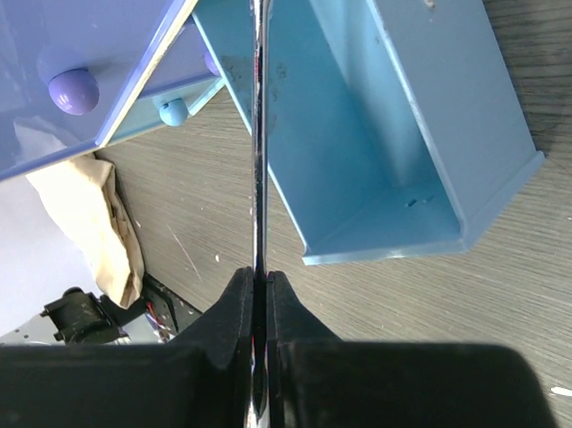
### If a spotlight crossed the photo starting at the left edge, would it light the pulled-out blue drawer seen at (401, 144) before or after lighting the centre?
after

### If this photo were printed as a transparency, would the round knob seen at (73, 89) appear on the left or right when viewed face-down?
right

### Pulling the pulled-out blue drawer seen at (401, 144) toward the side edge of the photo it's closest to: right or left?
right

